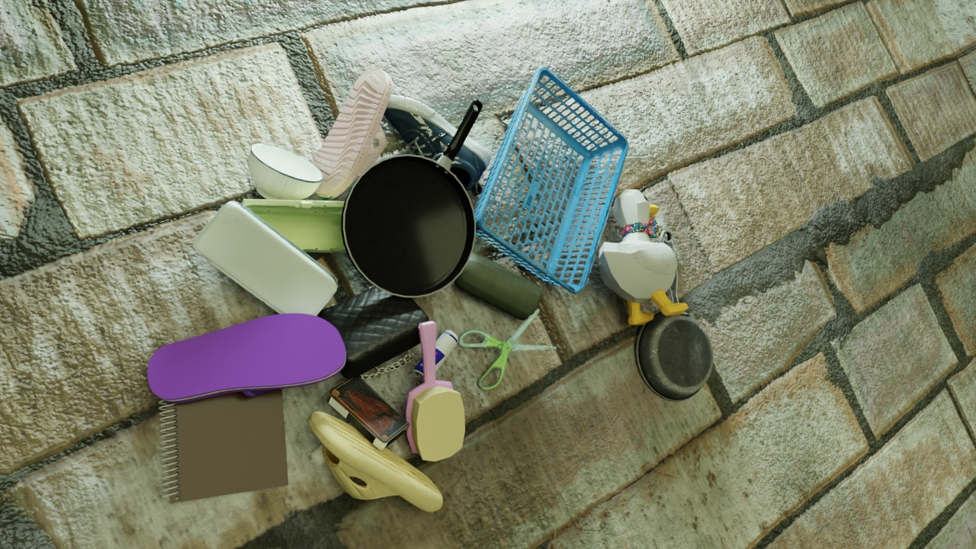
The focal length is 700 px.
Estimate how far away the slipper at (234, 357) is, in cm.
102.2
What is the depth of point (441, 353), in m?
1.169
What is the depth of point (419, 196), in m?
1.114
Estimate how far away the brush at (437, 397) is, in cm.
111.2
